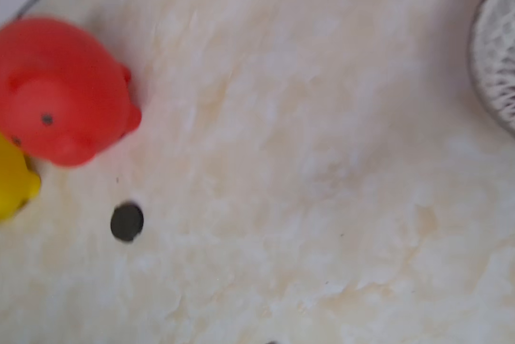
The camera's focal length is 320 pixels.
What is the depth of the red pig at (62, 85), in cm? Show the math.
Actual span: about 10.8 cm
Edges: (27, 153), (89, 34)
Apparent span = sqrt((89 - 27)^2 + (153 - 34)^2) = 134 px
Distance = focal length * actual span / apparent span = 320 * 10.8 / 134 = 25.8 cm
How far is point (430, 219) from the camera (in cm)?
22.3
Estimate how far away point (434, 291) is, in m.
0.217
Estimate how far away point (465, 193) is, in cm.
21.8
